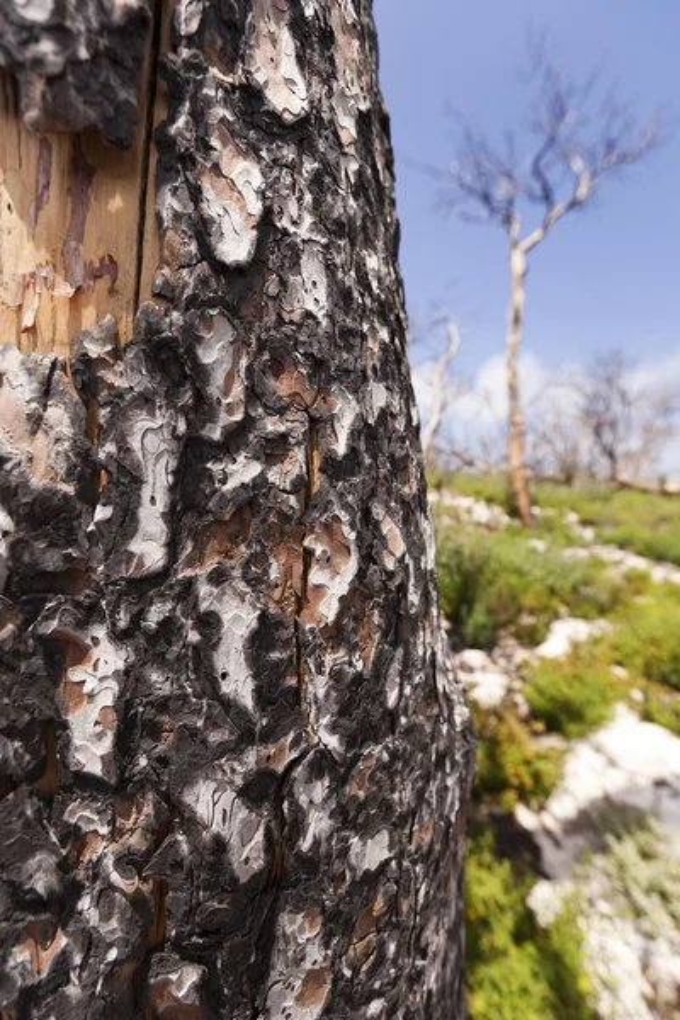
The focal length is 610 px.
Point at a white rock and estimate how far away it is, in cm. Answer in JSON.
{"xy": [570, 636], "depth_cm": 363.2}
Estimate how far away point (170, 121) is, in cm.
106.2
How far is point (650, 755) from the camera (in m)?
2.687
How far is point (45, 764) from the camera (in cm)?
105.1
